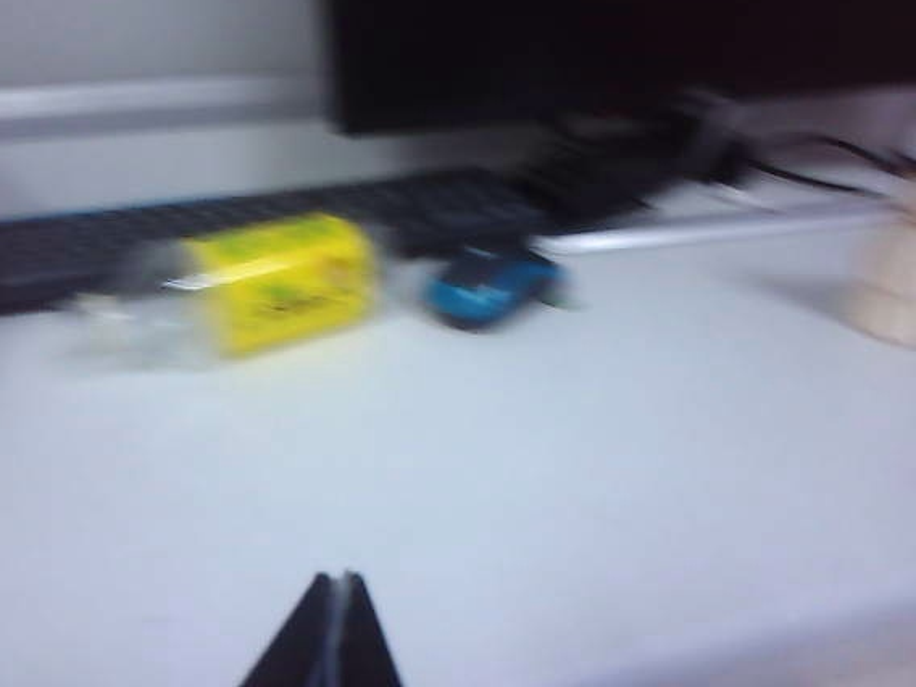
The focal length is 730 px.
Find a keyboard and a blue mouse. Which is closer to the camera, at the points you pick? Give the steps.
Keyboard: at (10, 266), depth ~ 46.4 cm
Blue mouse: at (487, 283), depth ~ 40.9 cm
Compare the depths: 40.9 < 46.4
Closer to the camera: blue mouse
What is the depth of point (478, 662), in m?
0.229
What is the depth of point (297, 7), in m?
0.555
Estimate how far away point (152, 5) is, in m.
0.530
